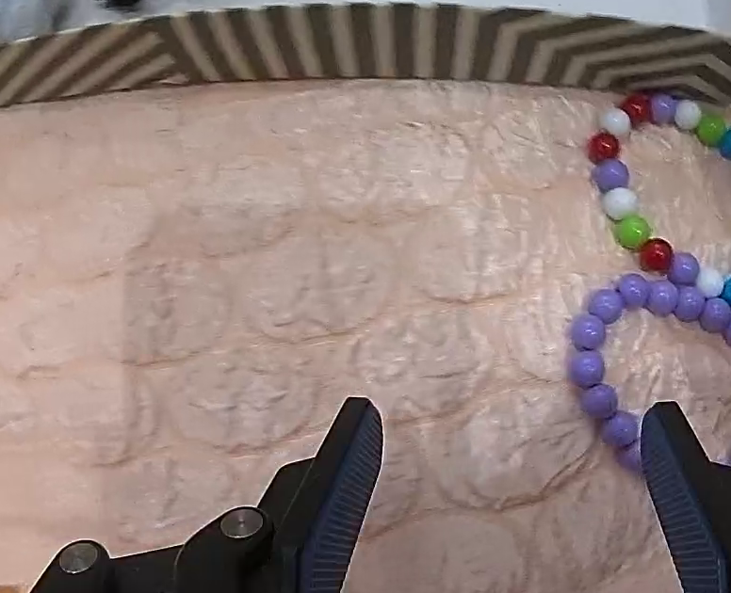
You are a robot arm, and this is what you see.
Input: I'd like the distance from the camera to pixel 257,202. (in cm)
Output: 16.0
Input: What's the 3D distance pixel 462,490 to pixel 525,489 (cm)?
Output: 1.6
Input: the depth at pixel 643,90 (cm)?
Output: 15.4
Input: What depth does the camera see pixel 141,339 at (cm)?
Output: 15.6
Input: Give the depth of pixel 81,464 relative to the camera. (in cm)
Output: 15.0
Input: Report the depth value at pixel 424,552. (in cm)
Output: 13.6
